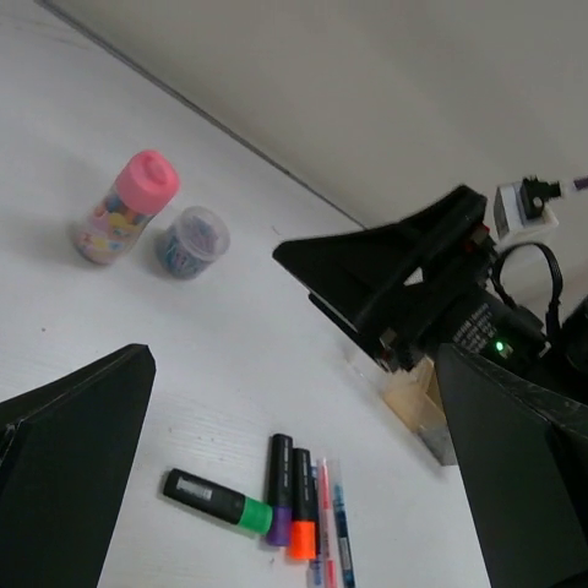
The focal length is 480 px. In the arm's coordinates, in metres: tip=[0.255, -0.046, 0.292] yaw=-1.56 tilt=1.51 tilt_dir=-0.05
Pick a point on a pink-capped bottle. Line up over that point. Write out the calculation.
Pink-capped bottle: at (146, 184)
Spot straight below the gripper: (26, 501)
Error right in the picture: about -0.011 m (as if seen from straight overhead; perspective puts the point's pixel right of the landing spot)
Error up in the picture: about 0.205 m
Picture right, in the arm's axes = (cos(yaw), sin(yaw)) = (cos(-1.56), sin(-1.56)) = (0.011, -1.000)
Picture up, in the arm's axes = (-sin(yaw), cos(yaw)) = (1.000, 0.011)
Move = error right * picture right + error up * picture up = -0.011 * (0.011, -1.000) + 0.205 * (1.000, 0.011) = (0.205, 0.013) m
Goal = tip + move = (0.255, -0.046) + (0.205, 0.013) = (0.460, -0.033) m
Distance to move = sqrt(0.205^2 + 0.013^2) = 0.205 m
Already lined up (within 0.02 m)? 0.205 >= 0.02, so no
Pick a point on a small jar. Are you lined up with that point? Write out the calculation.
Small jar: at (195, 239)
Spot straight below the gripper: (26, 501)
Error right in the picture: about 0.069 m
Error up in the picture: about 0.247 m
Picture right, in the arm's axes = (cos(yaw), sin(yaw)) = (cos(-1.56), sin(-1.56)) = (0.011, -1.000)
Picture up, in the arm's axes = (-sin(yaw), cos(yaw)) = (1.000, 0.011)
Move = error right * picture right + error up * picture up = 0.069 * (0.011, -1.000) + 0.247 * (1.000, 0.011) = (0.248, -0.066) m
Goal = tip + move = (0.255, -0.046) + (0.248, -0.066) = (0.503, -0.112) m
Distance to move = sqrt(0.248^2 + (-0.066)^2) = 0.257 m
Lined up (within 0.02 m)? 0.257 >= 0.02, so no
